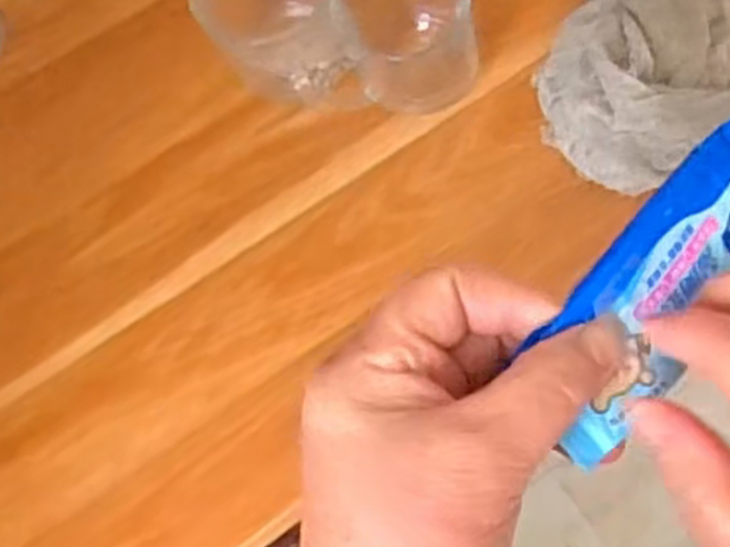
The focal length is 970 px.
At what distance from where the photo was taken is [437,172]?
2.075ft

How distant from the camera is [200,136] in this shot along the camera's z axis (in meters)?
0.671

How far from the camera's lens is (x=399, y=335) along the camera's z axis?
251mm

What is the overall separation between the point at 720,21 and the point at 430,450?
477 millimetres

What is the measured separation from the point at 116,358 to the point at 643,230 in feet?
1.394

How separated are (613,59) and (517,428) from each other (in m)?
0.402

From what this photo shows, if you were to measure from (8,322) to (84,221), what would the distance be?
73 millimetres

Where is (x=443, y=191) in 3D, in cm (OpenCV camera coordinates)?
(5.2, -5.3, 62.9)

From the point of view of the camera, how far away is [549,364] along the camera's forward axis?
0.241 m

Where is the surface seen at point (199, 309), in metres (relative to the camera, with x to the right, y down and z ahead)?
(-0.092, 0.021, 0.627)

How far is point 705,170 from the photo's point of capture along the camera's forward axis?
0.266 metres

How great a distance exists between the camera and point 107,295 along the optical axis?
0.640 m

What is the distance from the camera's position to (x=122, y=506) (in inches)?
23.57

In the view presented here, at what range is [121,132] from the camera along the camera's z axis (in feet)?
2.249

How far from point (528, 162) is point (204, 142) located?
20.7 centimetres

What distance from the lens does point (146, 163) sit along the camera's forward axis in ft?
2.208

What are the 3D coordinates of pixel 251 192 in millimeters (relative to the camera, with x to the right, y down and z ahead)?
(-66, -51, 649)
